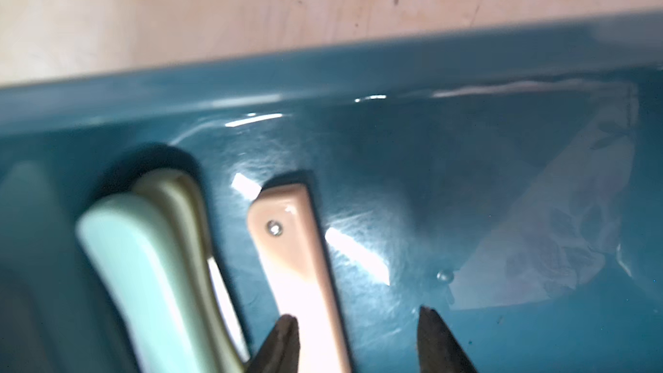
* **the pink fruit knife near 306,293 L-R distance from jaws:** left: 1.9 centimetres
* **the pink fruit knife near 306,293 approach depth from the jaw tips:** 1.6 centimetres
